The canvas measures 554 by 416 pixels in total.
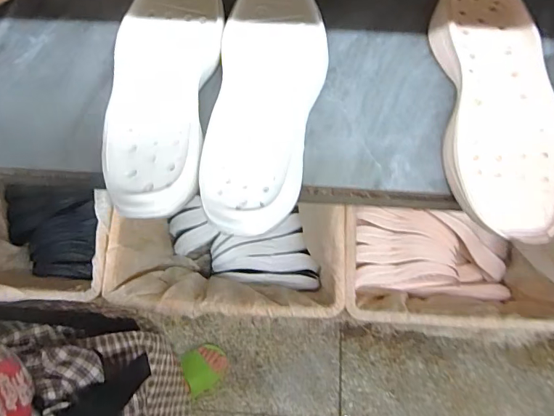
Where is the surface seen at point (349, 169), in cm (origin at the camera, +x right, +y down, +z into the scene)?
(6.9, -3.8, 40.0)

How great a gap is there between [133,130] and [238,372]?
1010 millimetres

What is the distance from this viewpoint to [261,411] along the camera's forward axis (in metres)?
1.212

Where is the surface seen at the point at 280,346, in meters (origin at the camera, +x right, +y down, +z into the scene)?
(0.009, 0.404, 1.255)

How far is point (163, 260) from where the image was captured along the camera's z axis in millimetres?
1029

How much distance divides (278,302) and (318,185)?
1.527 feet

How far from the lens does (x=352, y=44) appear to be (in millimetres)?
447

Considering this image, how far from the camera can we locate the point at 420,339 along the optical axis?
128.9cm

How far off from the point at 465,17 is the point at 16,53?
48.6cm

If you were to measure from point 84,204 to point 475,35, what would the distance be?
102.9cm

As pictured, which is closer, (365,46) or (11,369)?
(11,369)

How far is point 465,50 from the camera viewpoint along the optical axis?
402 millimetres

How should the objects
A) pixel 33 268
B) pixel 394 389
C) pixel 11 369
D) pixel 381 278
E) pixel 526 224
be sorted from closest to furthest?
pixel 11 369 < pixel 526 224 < pixel 381 278 < pixel 33 268 < pixel 394 389

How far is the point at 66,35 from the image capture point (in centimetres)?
45.5

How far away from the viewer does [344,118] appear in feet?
1.369

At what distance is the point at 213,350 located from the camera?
1.247m

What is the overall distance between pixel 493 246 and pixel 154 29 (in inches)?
36.36

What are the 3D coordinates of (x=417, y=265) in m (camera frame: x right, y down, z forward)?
(0.328, 0.133, 0.996)

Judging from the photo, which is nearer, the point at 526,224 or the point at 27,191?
the point at 526,224

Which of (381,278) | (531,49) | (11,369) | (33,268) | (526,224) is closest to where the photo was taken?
(11,369)

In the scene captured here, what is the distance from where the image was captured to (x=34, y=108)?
16.78 inches

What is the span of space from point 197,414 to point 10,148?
1.013 metres

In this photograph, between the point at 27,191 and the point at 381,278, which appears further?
the point at 27,191
